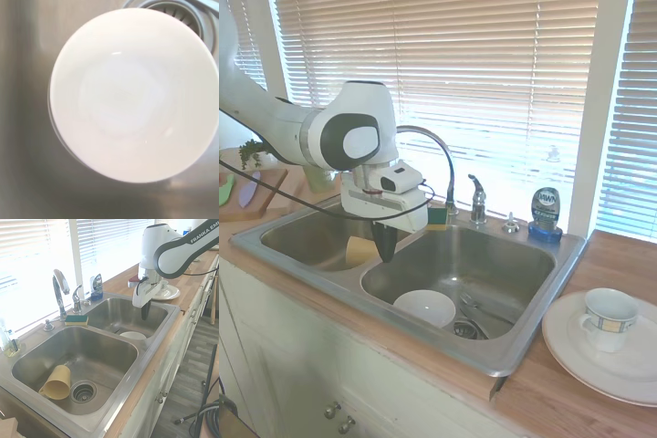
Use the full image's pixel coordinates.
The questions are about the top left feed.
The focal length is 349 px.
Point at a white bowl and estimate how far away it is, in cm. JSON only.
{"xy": [135, 93], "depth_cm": 33.9}
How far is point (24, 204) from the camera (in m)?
0.284
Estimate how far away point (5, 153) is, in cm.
28.7
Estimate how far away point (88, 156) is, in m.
0.312
